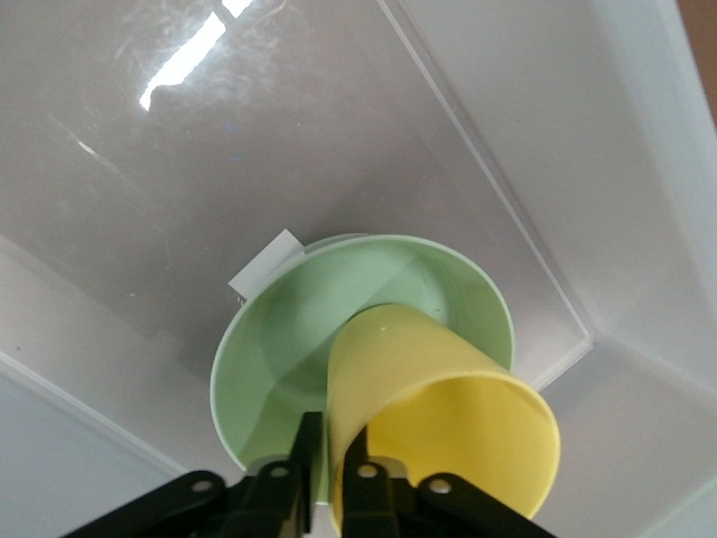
farther from camera (point (77, 224) vs point (166, 354)): Point (166, 354)
distance from point (415, 330) to point (77, 224): 0.136 m
point (64, 510) distance from viewpoint: 0.202 m
